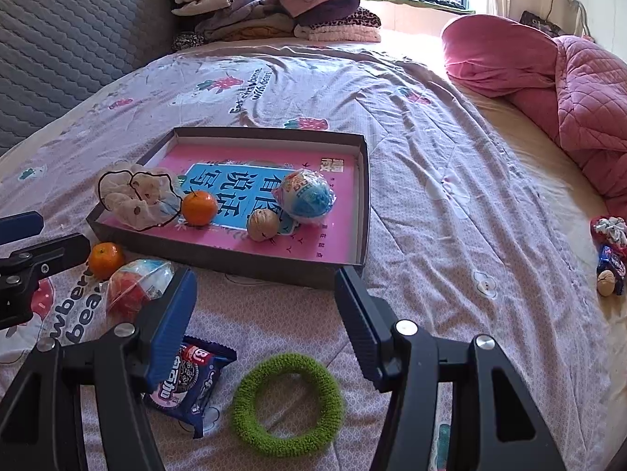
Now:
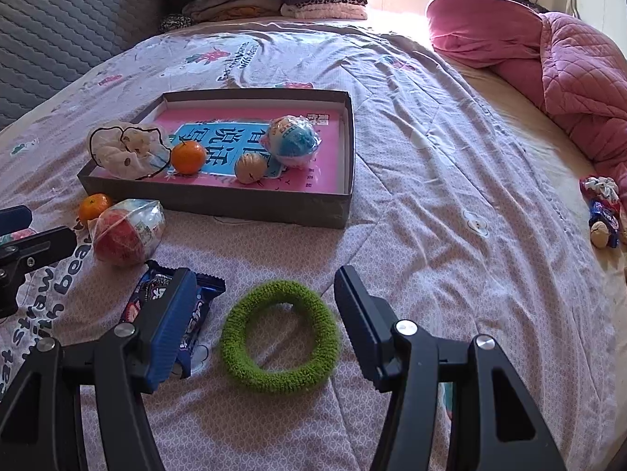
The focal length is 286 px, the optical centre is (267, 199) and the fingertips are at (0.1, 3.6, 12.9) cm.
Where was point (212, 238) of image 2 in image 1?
[223, 300]
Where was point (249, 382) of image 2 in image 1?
[258, 447]
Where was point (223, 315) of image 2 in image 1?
[234, 381]
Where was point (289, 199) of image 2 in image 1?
[301, 265]
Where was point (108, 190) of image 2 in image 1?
[118, 237]
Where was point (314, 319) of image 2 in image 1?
[321, 391]
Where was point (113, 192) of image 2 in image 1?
[123, 240]
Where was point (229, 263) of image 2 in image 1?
[240, 328]
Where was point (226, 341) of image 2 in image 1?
[237, 410]
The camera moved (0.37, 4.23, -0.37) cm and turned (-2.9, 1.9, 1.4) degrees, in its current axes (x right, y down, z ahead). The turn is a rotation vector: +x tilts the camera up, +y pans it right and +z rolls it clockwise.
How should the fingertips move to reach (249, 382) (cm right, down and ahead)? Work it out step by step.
Match in image 1: (258, 447)
Lens distortion: too large to triangulate
Depth by eye ~ 13.6 cm
Right of the camera ~ -1.0 cm
Down from the camera ~ 10.2 cm
From the fingertips = (right, down, depth) - fingertips = (-1.0, 10.2, 13.6) - (0.1, 3.6, 12.9) = (-1.1, 6.6, 0.7) cm
Is that point where the fingertips would close? no
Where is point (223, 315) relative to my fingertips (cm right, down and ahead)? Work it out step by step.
Match in image 1: (234, 381)
Lens distortion: too large to triangulate
Depth by eye ~ 18.5 cm
Right of the camera ~ -3.0 cm
Down from the camera ~ 8.0 cm
From the fingertips = (right, down, depth) - fingertips = (-3.0, 8.0, 18.5) - (0.1, 3.6, 12.9) = (-3.1, 4.4, 5.6) cm
Is that point where the fingertips would close? no
